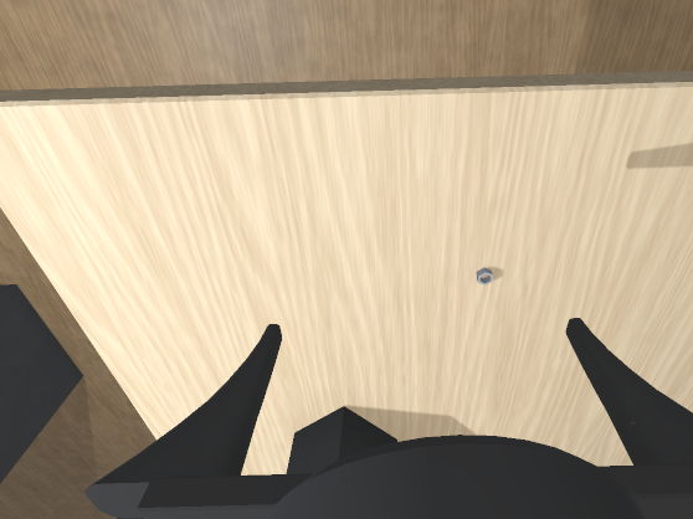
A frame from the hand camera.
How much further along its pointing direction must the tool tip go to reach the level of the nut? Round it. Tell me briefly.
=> The nut is 11 centimeters ahead.
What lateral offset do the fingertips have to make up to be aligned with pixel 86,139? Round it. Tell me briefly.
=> Best guess: 17 centimeters to the left.
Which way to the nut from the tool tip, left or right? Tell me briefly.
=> Should be right.
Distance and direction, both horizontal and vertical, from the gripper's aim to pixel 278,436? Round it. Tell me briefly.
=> Jog 11 centimeters to the left and 25 centimeters down.
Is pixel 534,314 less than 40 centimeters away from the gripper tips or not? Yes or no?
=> Yes.
